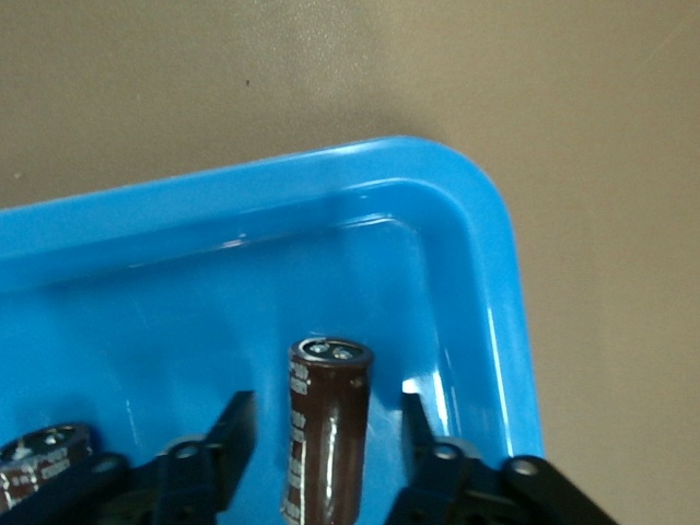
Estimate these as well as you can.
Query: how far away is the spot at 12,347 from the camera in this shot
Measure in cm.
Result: ~15.7 centimeters
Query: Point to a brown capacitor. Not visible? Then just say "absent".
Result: 327,432
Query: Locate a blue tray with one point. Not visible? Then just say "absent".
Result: 469,230
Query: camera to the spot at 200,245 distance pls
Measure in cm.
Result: ~15.2 centimeters
